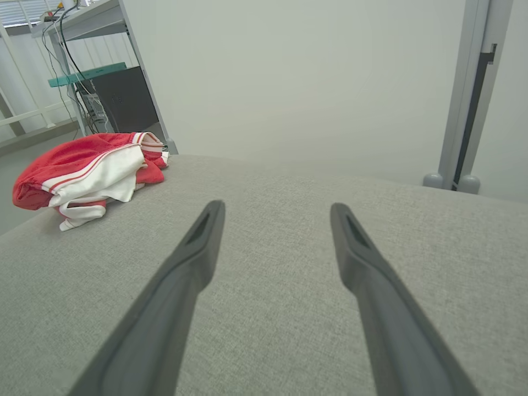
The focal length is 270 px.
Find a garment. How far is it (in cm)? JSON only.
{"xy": [86, 171], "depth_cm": 38.6}
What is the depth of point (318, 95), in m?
0.66
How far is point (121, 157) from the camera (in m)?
0.42
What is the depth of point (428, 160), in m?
0.60
